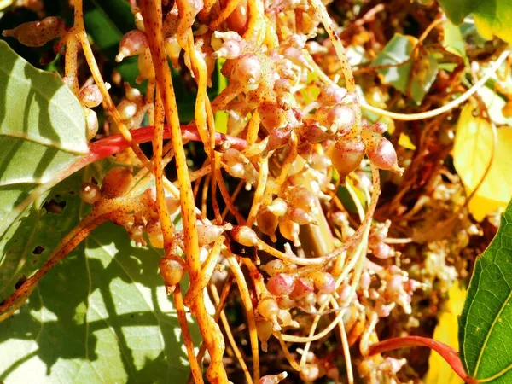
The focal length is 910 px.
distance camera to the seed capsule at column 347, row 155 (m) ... 0.120
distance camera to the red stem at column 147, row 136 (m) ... 0.127
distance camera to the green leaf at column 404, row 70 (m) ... 0.187
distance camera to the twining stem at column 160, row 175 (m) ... 0.121
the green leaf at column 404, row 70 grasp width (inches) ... 0.5
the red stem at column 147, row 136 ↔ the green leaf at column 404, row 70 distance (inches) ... 3.1
